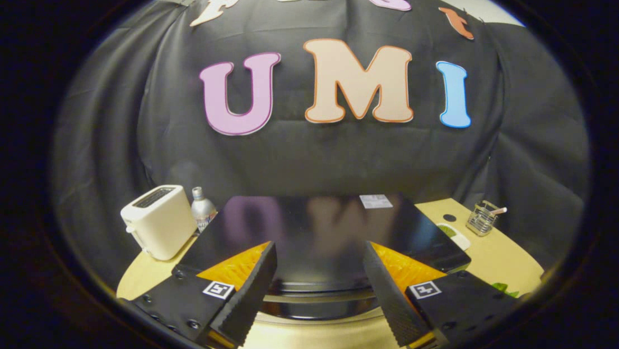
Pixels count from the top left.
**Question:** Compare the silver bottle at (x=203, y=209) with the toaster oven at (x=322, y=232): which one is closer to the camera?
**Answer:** The closer one is the toaster oven.

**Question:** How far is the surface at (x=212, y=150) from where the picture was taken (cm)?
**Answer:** 57.5cm, roughly.

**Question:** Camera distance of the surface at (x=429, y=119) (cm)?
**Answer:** Looks like 51.1cm.

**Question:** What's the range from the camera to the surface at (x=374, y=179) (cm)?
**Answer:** The surface at (x=374, y=179) sits about 60.1cm away.

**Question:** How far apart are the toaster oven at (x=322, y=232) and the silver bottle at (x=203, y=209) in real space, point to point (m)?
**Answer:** It's about 0.293m.

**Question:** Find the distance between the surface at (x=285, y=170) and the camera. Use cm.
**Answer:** I'd say 59.3cm.

